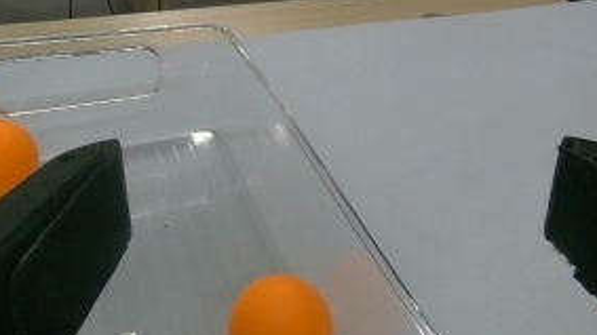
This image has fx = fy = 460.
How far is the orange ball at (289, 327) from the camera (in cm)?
17.2
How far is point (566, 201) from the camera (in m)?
0.082
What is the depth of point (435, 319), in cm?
22.0
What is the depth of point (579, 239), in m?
0.079
